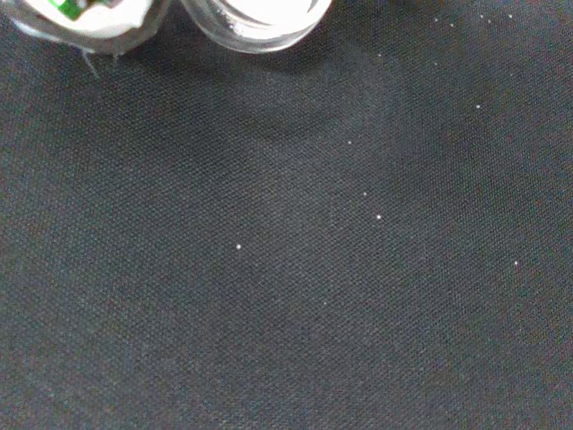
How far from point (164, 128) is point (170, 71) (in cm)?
1.4

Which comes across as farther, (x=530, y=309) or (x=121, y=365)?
(x=530, y=309)

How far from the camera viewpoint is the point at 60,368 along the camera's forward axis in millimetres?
102

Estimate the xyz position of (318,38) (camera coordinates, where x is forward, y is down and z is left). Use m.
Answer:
(0.138, -0.045, -0.007)

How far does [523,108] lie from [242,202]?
3.28 inches

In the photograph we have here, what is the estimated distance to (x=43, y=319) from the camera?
104mm

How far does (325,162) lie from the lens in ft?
0.423

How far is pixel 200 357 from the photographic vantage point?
109 mm

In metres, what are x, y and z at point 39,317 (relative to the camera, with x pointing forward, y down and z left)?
(0.104, 0.019, 0.047)

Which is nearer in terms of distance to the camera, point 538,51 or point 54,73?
point 54,73

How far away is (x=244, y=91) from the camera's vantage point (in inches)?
5.06

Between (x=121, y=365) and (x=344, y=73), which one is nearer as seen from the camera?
(x=121, y=365)

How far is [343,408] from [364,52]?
8.7 centimetres

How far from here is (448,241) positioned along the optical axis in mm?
131

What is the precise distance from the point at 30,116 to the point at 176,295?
0.157ft

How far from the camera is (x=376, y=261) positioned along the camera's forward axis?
125mm

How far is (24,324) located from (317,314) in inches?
2.25

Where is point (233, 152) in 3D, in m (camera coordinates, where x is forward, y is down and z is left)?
(0.123, -0.014, 0.013)

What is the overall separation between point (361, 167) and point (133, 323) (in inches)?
2.46

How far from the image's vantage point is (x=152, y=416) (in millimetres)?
103

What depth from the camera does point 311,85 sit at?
5.27 inches
